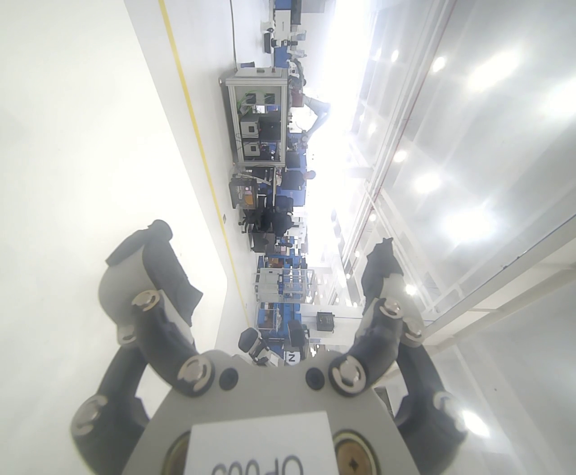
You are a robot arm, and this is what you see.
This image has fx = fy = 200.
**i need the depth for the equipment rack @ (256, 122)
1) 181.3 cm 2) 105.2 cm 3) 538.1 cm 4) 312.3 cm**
4) 312.3 cm

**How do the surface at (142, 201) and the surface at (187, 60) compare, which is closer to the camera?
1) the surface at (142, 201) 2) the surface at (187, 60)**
1) the surface at (142, 201)

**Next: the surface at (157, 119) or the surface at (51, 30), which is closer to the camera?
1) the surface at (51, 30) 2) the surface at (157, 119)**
1) the surface at (51, 30)

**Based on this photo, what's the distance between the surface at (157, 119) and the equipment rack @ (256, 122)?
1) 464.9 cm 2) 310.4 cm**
2) 310.4 cm

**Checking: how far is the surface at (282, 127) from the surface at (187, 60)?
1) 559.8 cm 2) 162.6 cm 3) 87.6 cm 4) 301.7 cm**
2) 162.6 cm

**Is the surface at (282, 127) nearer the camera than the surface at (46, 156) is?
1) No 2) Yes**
1) No

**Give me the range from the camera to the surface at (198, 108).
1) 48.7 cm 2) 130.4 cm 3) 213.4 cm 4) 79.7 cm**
3) 213.4 cm

